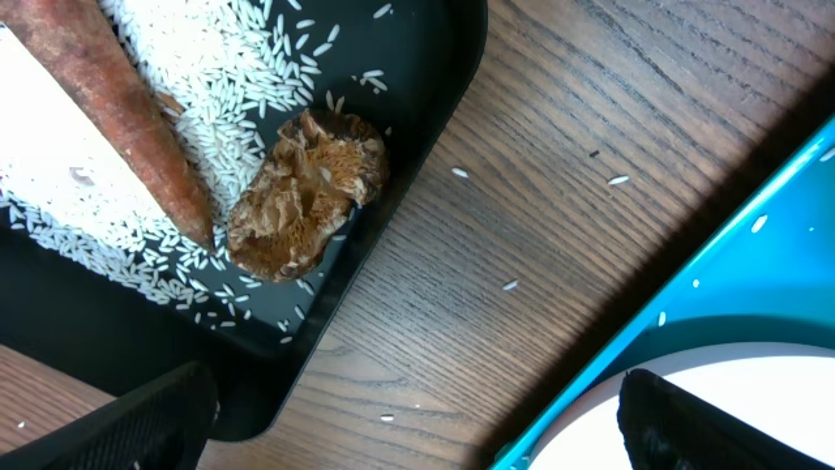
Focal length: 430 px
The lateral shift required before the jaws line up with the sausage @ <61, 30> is 0.107 m left.
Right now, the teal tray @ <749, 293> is 0.140 m from the gripper tips.
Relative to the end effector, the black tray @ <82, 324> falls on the left.
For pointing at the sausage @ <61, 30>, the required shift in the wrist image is up.
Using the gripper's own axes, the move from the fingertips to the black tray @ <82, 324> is 0.138 m left, 0.036 m down and 0.068 m forward.
